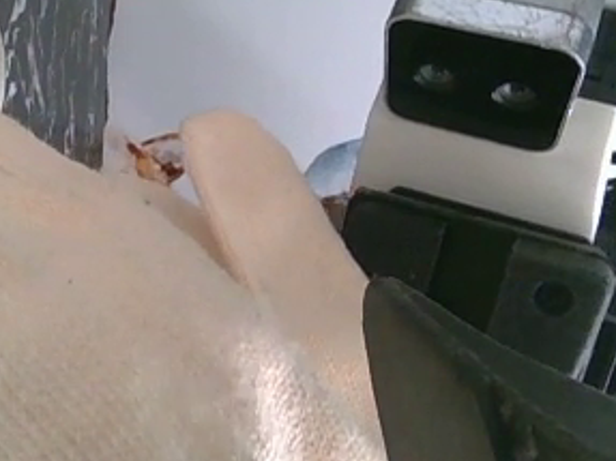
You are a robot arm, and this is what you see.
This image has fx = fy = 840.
The depth of the point at x=370, y=82 is 83.0 centimetres.
The depth of the point at x=376, y=174 is 22.1 centimetres.
The depth of the point at x=496, y=176 is 21.4 centimetres.
The depth of the point at x=490, y=303 is 19.4 centimetres.
The depth of the point at x=421, y=28 is 18.5 centimetres.
